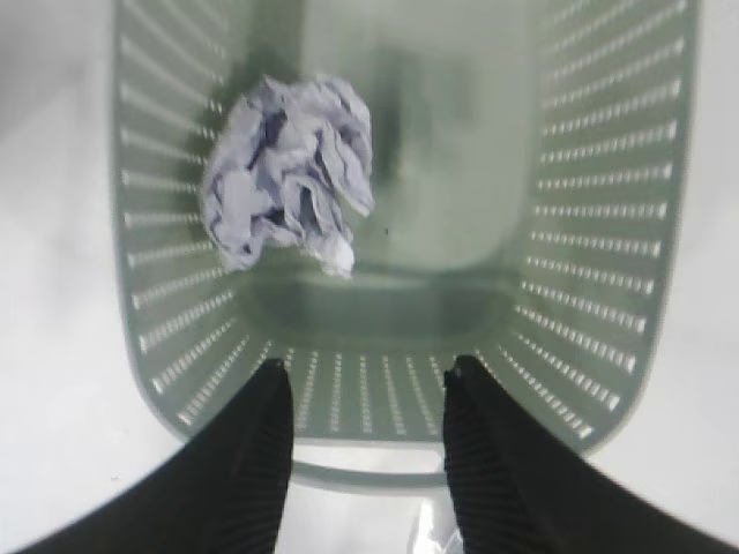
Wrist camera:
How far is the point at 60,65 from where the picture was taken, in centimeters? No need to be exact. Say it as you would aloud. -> twenty-four centimetres
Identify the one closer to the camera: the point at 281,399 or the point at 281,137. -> the point at 281,399
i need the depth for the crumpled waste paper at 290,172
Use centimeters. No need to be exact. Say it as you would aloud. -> twenty-one centimetres
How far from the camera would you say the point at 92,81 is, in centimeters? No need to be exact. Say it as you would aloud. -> twenty-four centimetres
